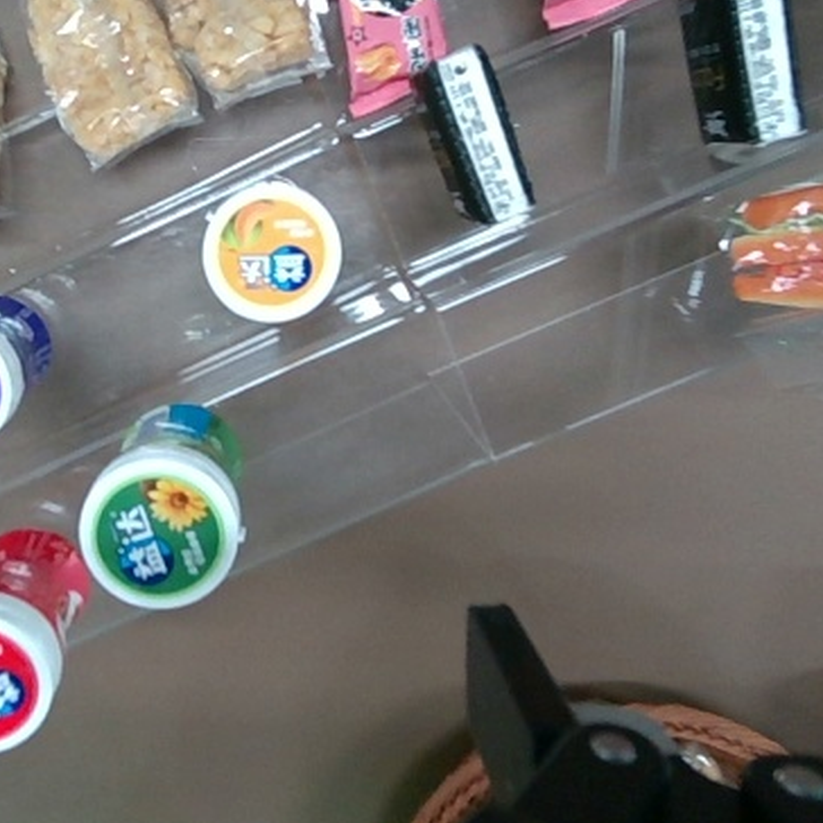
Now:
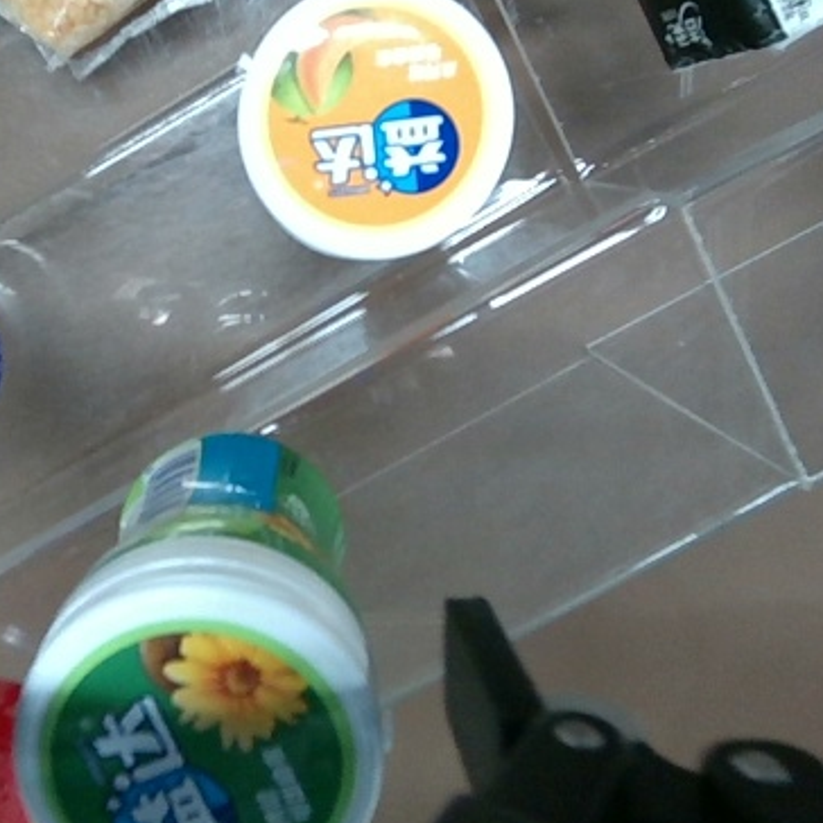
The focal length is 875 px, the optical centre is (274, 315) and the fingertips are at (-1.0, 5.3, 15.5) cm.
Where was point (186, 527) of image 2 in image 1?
[160, 441]
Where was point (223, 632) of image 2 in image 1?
[174, 479]
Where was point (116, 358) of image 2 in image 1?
[120, 355]
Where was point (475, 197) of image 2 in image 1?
[318, 297]
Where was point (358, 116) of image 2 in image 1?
[263, 251]
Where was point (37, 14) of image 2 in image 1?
[88, 135]
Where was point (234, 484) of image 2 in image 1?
[185, 426]
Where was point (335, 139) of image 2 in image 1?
[250, 261]
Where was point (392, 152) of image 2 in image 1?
[278, 270]
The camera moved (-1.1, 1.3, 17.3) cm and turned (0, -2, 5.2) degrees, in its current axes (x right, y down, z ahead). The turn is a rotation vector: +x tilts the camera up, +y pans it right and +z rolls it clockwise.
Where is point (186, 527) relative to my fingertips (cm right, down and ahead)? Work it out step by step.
In image 1: (160, 441)
Lens distortion: small
With the camera's turn undone = (160, 441) rotated by (0, 2, -5.2) degrees = (203, 449)
Shift in y = 449 - 527 = -78 px
Pixels from centre = 449 - 315 = 134 px
Depth = (focal length * move down - pixels from centre * move ahead) / shift = (875 * 1.3 - 134 * 17.3) / (-78) = (1137.5 - 2318.2) / (-78) = -1180.7 / (-78) = 15.1 cm
Right of the camera = (x - centre x) * depth / focal length = (186 - 274) * 15.1 / 875 = -1.5 cm
Down from the camera = (y - centre y) * depth / focal length = (527 - 315) * 15.1 / 875 = 3.7 cm
From the fingertips = (right, down, depth) - fingertips = (-1.5, 3.7, 15.1) - (-1.0, 5.3, 15.5) = (-0.5, -1.6, -0.4) cm
Between the fingers? maybe
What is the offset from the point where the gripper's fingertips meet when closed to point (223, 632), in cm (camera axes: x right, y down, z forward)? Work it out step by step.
In image 1: (174, 479)
Lens distortion: small
With the camera's turn undone = (174, 479) rotated by (0, 2, -5.2) degrees = (220, 485)
Shift in y = 485 - 632 = -147 px
Pixels from centre = 485 - 315 = 170 px
Depth = (focal length * move down - pixels from centre * move ahead) / shift = (875 * 1.3 - 170 * 17.3) / (-147) = (1137.5 - 2941) / (-147) = -1803.5 / (-147) = 12.3 cm
Right of the camera = (x - centre x) * depth / focal length = (223 - 274) * 12.3 / 875 = -0.7 cm
Down from the camera = (y - centre y) * depth / focal length = (632 - 315) * 12.3 / 875 = 4.5 cm
From the fingertips = (right, down, depth) - fingertips = (-0.7, 4.5, 12.3) - (-1.0, 5.3, 15.5) = (0.3, -0.8, -3.2) cm
Between the fingers? maybe
